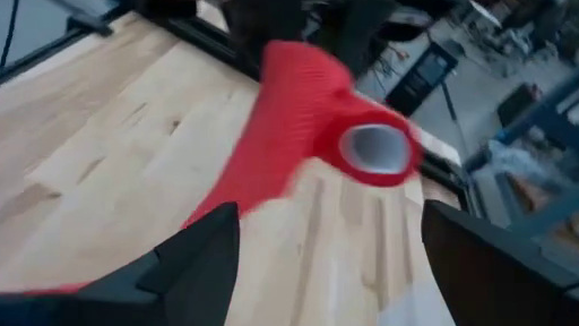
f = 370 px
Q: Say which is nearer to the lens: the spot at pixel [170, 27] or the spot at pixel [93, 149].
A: The spot at pixel [93, 149].
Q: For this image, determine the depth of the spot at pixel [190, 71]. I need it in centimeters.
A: 59.7 cm.
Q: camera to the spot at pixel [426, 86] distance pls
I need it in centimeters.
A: 247.7 cm.
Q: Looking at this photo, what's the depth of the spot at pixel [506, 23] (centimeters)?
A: 468.0 cm.
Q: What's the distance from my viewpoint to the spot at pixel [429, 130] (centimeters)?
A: 267.1 cm.
